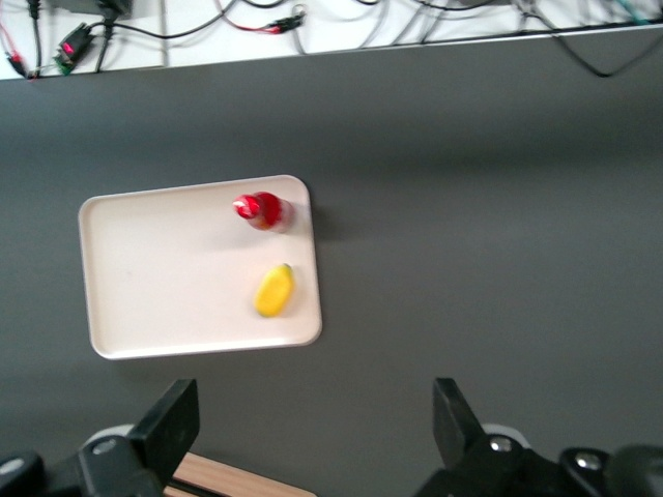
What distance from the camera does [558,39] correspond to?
0.614 m

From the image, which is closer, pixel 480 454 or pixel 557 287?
pixel 480 454

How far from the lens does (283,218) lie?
2.025 feet

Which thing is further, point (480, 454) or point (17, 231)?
point (17, 231)

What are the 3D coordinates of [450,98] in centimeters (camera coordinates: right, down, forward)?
(17.8, -23.5, 62.0)

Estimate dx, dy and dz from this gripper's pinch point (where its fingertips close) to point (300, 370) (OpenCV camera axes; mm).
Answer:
(-46, 138, 474)

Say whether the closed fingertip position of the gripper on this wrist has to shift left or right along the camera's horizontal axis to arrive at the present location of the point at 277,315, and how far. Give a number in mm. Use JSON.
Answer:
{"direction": "left", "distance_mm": 83}

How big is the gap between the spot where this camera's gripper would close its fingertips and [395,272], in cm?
47.9

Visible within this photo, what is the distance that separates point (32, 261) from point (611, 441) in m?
0.963

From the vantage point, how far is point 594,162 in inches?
23.99

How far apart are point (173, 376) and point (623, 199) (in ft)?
2.483

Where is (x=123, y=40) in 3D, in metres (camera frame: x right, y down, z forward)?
(-0.347, -0.341, 0.646)

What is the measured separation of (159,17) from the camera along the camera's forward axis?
644 mm

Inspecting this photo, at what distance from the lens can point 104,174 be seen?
2.110 ft

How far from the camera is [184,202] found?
63.7cm

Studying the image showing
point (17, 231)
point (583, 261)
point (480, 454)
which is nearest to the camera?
point (480, 454)

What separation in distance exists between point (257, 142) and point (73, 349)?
45.1cm

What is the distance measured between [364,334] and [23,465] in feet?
1.803

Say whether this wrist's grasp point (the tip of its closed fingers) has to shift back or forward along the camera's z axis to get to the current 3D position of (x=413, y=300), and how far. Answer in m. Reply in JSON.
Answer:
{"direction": "forward", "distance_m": 0.466}

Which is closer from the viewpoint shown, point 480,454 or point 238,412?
point 480,454

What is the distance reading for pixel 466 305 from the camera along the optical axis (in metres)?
0.617

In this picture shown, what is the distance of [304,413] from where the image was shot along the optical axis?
0.629 meters

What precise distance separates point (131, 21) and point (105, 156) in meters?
0.226

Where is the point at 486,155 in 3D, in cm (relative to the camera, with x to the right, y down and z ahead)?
(23.3, -14.5, 61.7)

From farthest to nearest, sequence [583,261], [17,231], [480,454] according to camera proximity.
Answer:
[17,231]
[583,261]
[480,454]

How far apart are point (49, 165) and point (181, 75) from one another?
26.4 centimetres

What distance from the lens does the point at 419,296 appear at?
62.1cm
